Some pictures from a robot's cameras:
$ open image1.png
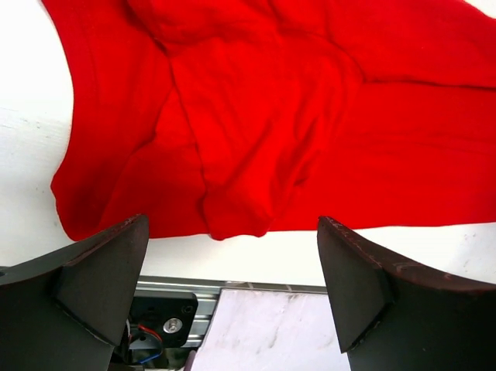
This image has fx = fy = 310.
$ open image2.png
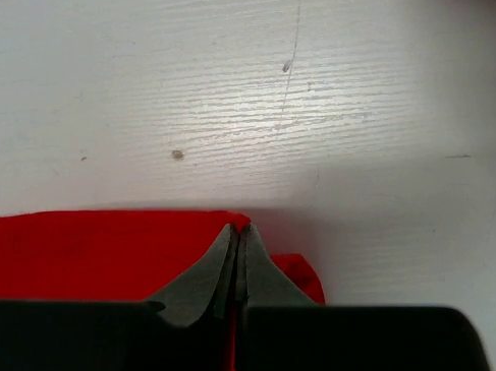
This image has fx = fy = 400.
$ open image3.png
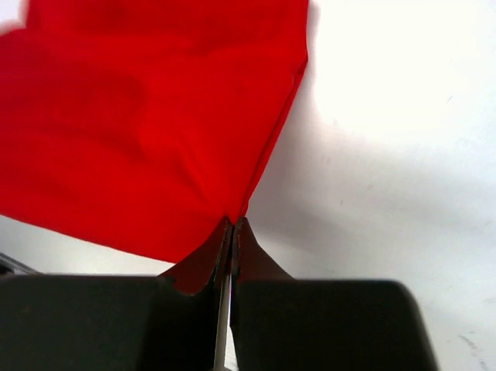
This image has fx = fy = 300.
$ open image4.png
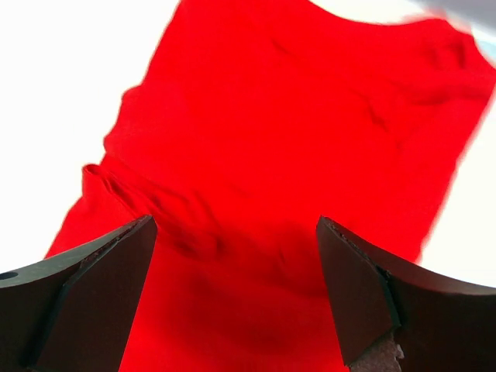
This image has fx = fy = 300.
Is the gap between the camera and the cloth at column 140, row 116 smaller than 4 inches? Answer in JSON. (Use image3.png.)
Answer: {"answer": false}
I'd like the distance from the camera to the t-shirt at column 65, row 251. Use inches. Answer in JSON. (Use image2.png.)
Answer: {"answer_in": 8.9}
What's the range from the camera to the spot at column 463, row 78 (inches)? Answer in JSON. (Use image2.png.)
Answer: {"answer_in": 7.4}
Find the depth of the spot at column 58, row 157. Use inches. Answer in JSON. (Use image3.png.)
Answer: {"answer_in": 11.1}
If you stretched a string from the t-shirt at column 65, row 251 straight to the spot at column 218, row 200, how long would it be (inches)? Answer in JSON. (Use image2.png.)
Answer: {"answer_in": 3.6}
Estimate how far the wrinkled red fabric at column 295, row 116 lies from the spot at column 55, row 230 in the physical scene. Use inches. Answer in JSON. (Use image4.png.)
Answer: {"answer_in": 8.2}
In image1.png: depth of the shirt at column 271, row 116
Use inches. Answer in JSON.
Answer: {"answer_in": 11.1}
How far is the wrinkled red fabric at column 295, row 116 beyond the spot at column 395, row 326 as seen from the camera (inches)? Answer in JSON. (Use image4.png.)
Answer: {"answer_in": 6.2}
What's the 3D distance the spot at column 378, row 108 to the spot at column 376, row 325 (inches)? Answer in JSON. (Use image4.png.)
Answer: {"answer_in": 7.2}
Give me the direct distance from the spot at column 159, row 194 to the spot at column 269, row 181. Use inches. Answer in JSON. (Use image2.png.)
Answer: {"answer_in": 2.4}
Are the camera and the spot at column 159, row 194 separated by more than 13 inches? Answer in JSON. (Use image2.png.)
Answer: {"answer": false}
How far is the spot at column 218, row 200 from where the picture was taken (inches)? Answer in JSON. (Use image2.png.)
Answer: {"answer_in": 8.4}
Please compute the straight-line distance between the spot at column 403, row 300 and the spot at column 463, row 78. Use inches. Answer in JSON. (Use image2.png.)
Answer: {"answer_in": 4.5}
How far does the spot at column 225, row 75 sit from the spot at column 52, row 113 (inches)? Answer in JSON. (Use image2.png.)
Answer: {"answer_in": 4.0}
